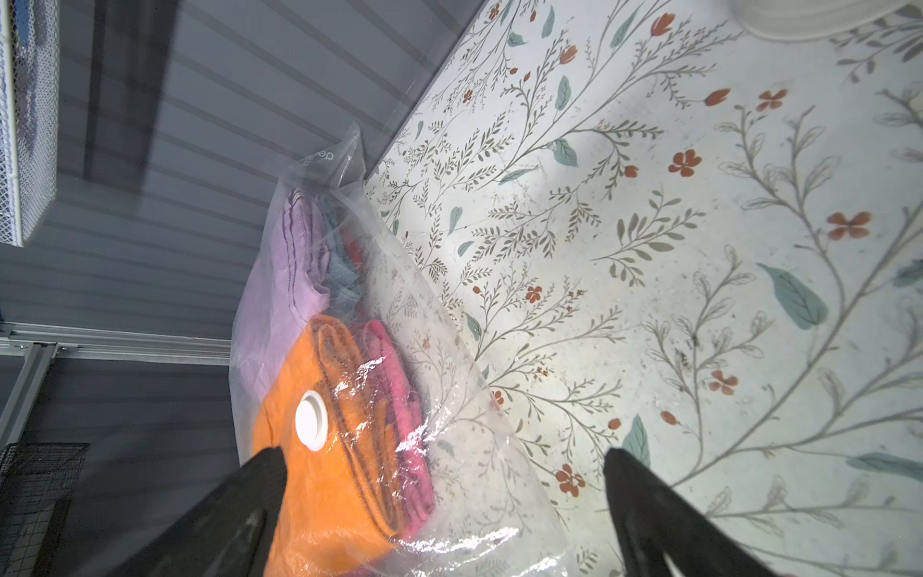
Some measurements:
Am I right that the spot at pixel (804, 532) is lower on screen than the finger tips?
yes
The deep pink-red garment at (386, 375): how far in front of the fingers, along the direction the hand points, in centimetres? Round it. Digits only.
21
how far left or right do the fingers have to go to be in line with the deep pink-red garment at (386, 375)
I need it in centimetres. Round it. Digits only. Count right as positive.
-7
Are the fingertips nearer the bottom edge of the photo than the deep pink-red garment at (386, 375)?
yes
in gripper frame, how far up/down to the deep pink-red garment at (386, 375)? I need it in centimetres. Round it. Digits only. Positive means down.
15
